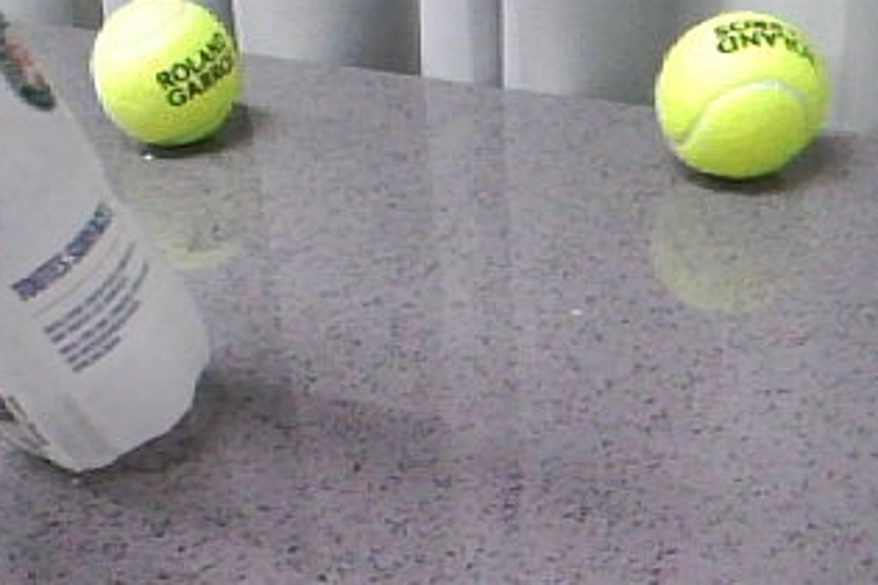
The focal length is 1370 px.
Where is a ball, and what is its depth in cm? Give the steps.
Pixel: (745, 82)
Edge pixels: (664, 133), (818, 56)
Span in the image = √((818 - 664)² + (133 - 56)²) = 172 px
Real span ≈ 6.8 cm
Distance from the camera = focal length · real span / span in the image = 1370 · 6.8 / 172 = 54.2 cm
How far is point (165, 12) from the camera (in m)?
0.62
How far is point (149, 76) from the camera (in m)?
0.62
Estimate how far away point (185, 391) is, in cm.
44.1
